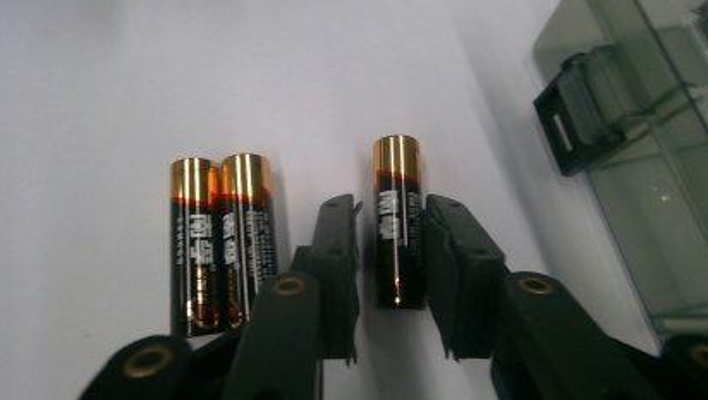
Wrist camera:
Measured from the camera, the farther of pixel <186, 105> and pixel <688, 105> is pixel <186, 105>.
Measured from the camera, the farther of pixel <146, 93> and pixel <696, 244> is pixel <146, 93>.
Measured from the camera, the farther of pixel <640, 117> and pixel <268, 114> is pixel <268, 114>.
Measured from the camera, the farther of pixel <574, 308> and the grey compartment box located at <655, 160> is the grey compartment box located at <655, 160>.
